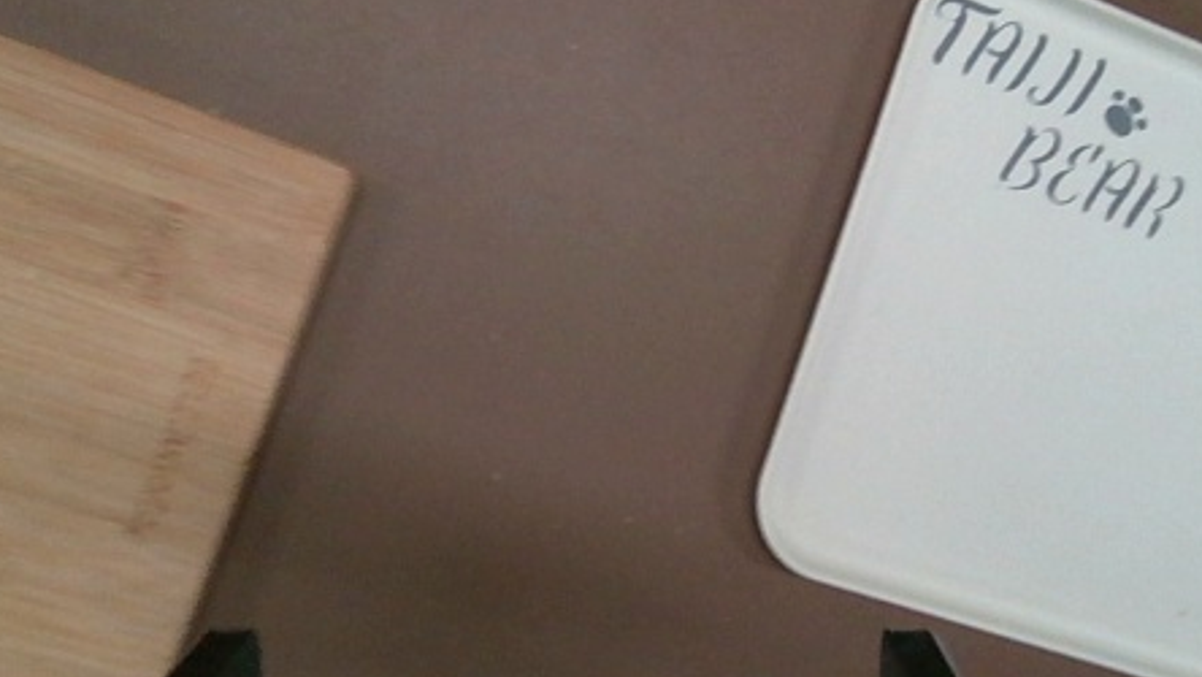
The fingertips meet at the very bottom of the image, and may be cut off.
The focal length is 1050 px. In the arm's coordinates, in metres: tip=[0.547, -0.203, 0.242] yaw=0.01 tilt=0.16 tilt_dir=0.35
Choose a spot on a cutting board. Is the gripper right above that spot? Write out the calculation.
Cutting board: at (44, 272)
Spot straight below the gripper: (516, 394)
Error right in the picture ≈ -0.166 m
Error up in the picture ≈ 0.053 m
Picture right, in the arm's axes = (cos(yaw), sin(yaw)) = (cos(0.01), sin(0.01)) = (1.000, 0.010)
Picture up, in the arm's axes = (-sin(yaw), cos(yaw)) = (-0.010, 1.000)
Move = error right × picture right + error up × picture up = -0.166 × (1.000, 0.010) + 0.053 × (-0.010, 1.000) = (-0.167, 0.051) m
New position = tip + move = (0.547, -0.203) + (-0.167, 0.051) = (0.380, -0.152) m
Length of the move = √((-0.167)² + 0.051²) = 0.175 m
Lined up (within 0.02 m)? 0.175 ≥ 0.02, so no
